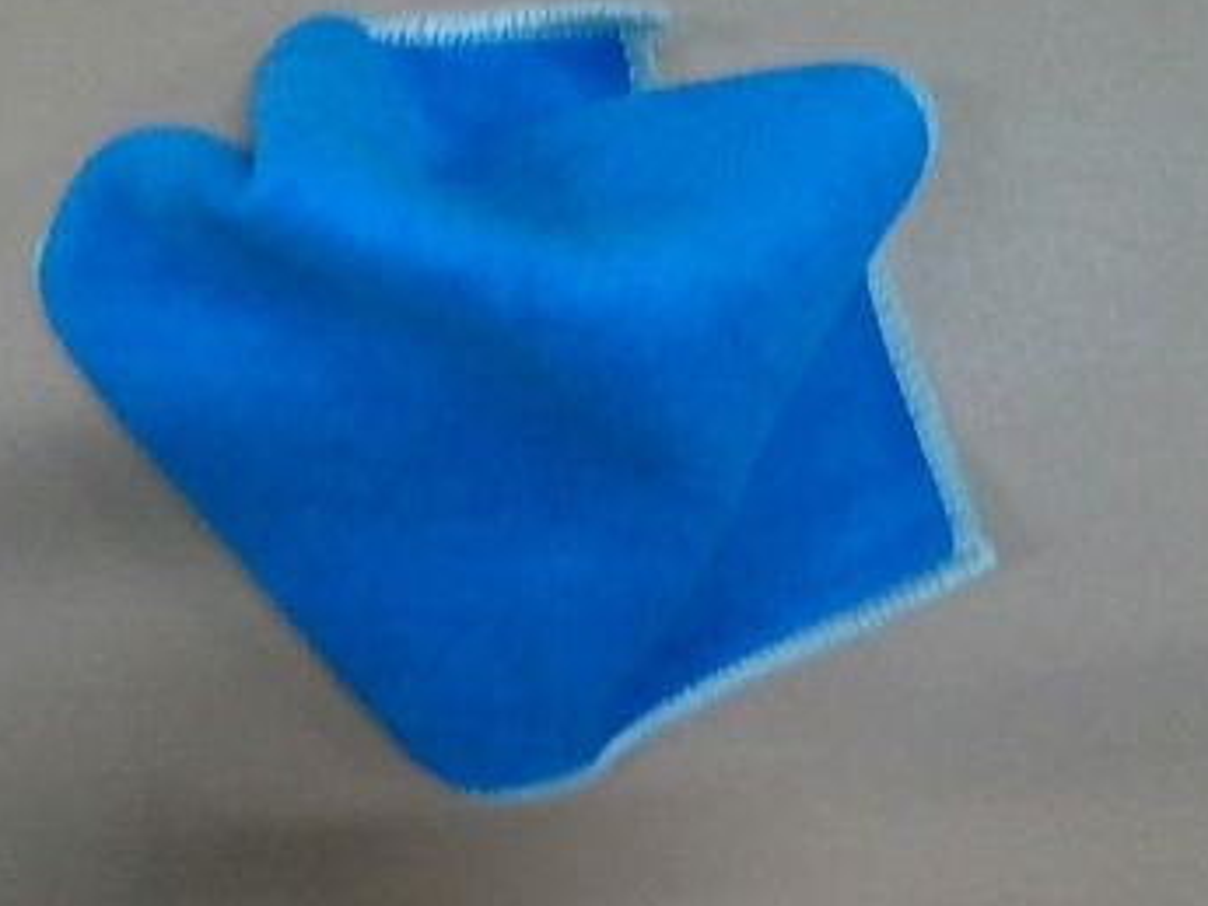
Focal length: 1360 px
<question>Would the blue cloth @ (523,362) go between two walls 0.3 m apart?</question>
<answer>Yes.</answer>
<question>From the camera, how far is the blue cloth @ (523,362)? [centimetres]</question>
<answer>Approximately 22.8 cm.</answer>
